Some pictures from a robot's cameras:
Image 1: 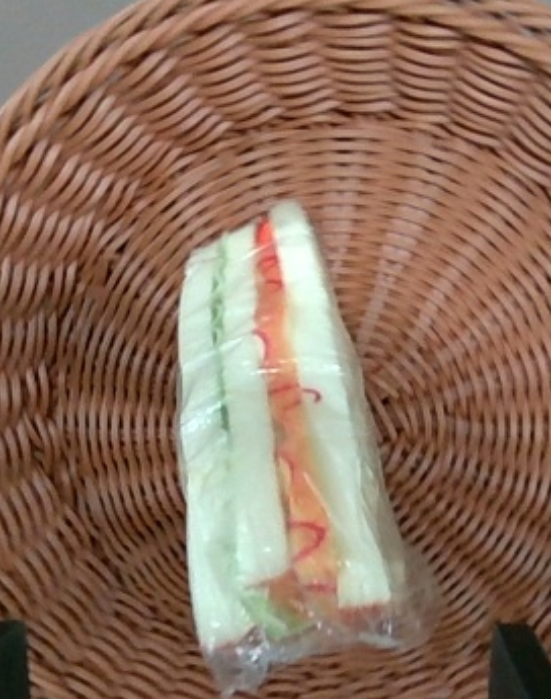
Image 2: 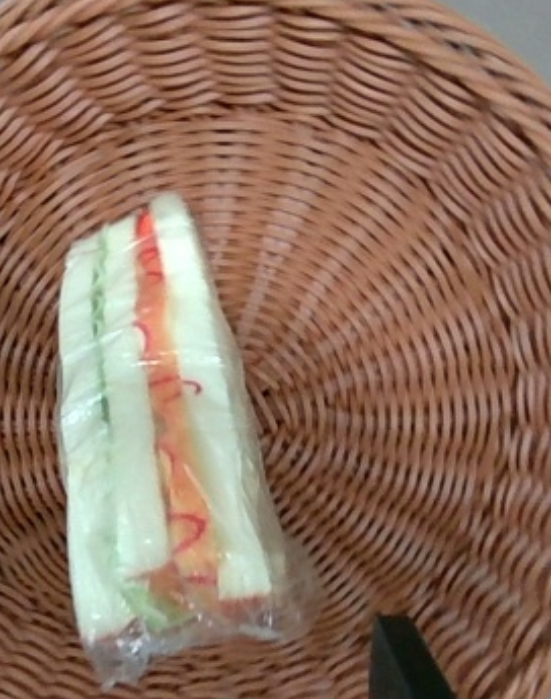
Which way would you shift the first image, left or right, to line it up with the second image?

Left.

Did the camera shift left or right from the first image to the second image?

Right.

